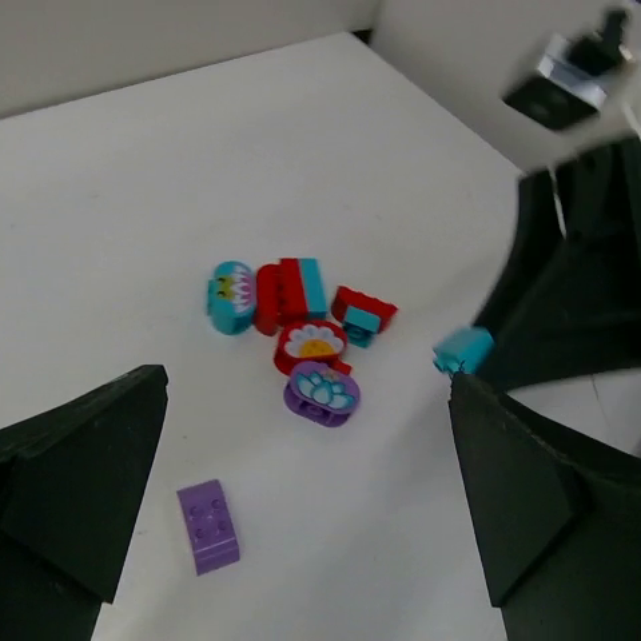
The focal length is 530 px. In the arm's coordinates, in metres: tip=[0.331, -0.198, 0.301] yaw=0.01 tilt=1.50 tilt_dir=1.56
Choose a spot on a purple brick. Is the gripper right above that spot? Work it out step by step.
Purple brick: at (211, 533)
Where the gripper would land: (208, 563)
Offset right in the image ≈ -0.001 m
Offset up in the image ≈ 0.019 m
Image right, in the arm's axes = (cos(yaw), sin(yaw)) = (cos(0.01), sin(0.01)) = (1.000, 0.010)
Image up, in the arm's axes = (-sin(yaw), cos(yaw)) = (-0.010, 1.000)
Move = offset right · image right + offset up · image up = -0.001 · (1.000, 0.010) + 0.019 · (-0.010, 1.000) = (-0.001, 0.019) m
Goal = tip + move = (0.331, -0.198) + (-0.001, 0.019) = (0.330, -0.179) m
Distance to move = √((-0.001)² + 0.019²) = 0.019 m
Lined up (within 0.02 m)? 0.019 < 0.02, so yes
